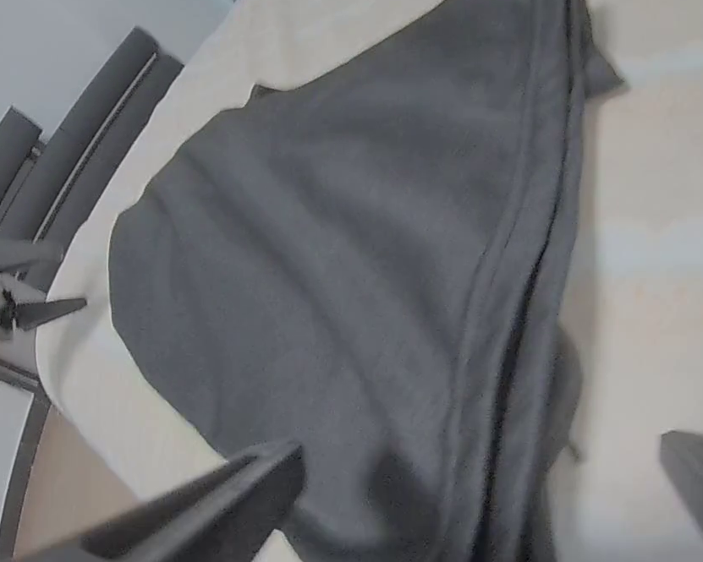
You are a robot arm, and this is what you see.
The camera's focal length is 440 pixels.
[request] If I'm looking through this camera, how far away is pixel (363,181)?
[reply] 17 centimetres
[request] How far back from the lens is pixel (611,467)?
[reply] 9 centimetres
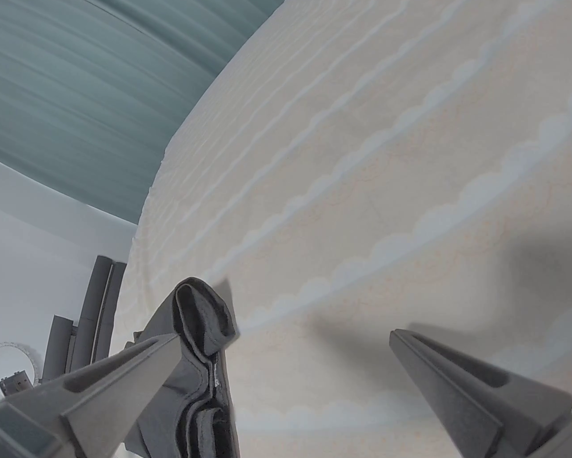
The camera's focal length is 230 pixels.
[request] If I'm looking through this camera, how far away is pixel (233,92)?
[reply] 54 centimetres
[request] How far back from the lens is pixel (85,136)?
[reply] 134 centimetres
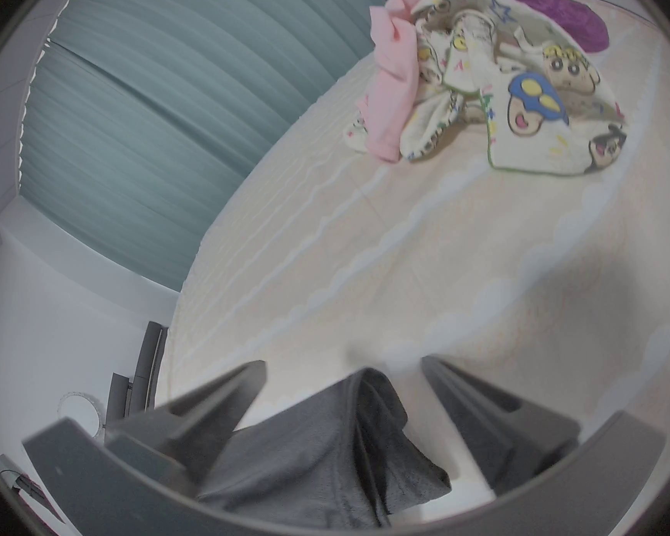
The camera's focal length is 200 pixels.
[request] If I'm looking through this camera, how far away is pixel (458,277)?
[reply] 10 centimetres
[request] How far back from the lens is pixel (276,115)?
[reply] 107 centimetres
